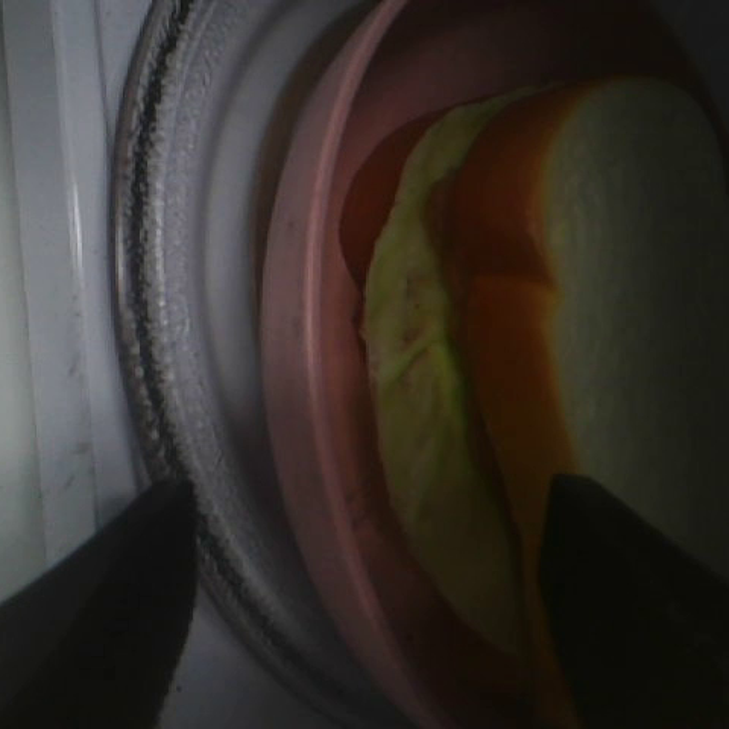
1. Annotating this image, I draw a line starting at the gripper and ending at the sandwich at (614,304). Does it head left or right?
Right
2. Held up as a printed transparency and seen from its reverse side, which side of the sandwich at (614,304) would the turntable at (175,304) be on, right or left?
Right
3. If arms enter from the left and right edges of the photo and the nearer arm always does the grasp, should the right arm take the turntable at (175,304)?
No
